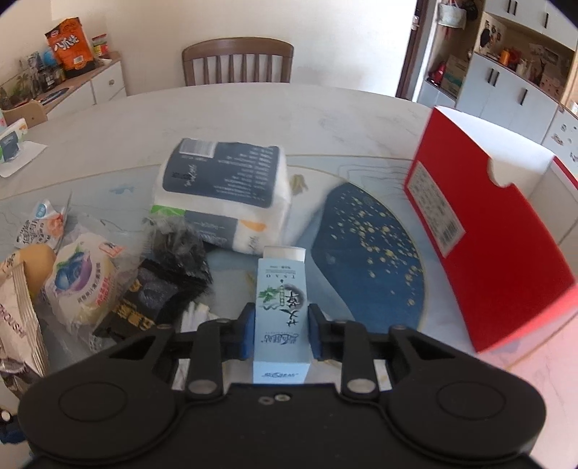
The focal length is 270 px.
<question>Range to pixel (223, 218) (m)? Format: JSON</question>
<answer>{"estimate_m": 0.205}</answer>
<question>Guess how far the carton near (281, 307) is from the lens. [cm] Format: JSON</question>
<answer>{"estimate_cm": 13.3}</answer>
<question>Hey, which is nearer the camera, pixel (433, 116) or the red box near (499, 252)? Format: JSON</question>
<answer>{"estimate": "red box near (499, 252)"}</answer>
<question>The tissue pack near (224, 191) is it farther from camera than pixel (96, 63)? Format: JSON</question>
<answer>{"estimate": false}</answer>
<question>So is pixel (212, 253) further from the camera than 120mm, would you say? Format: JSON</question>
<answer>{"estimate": true}</answer>
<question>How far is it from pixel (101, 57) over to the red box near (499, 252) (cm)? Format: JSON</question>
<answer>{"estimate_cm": 128.3}</answer>
